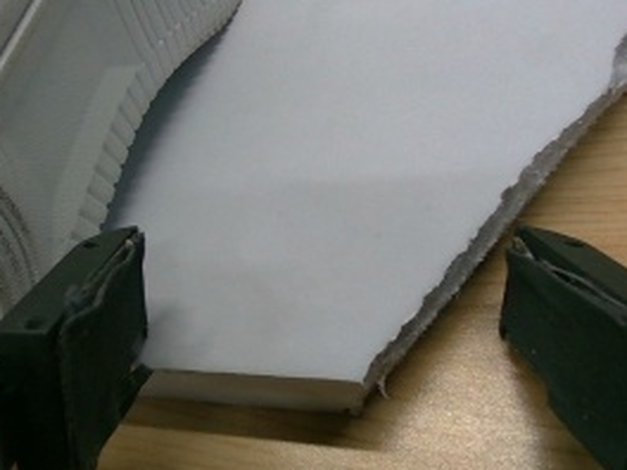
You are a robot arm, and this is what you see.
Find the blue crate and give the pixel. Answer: This image doesn't seem to have a blue crate in it.
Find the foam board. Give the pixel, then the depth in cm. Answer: column 395, row 124, 13 cm
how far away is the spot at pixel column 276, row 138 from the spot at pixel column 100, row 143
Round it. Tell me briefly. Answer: My estimate is 4 cm.
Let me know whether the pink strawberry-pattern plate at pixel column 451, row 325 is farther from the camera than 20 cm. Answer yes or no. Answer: There isn't a pink strawberry-pattern plate in this view.
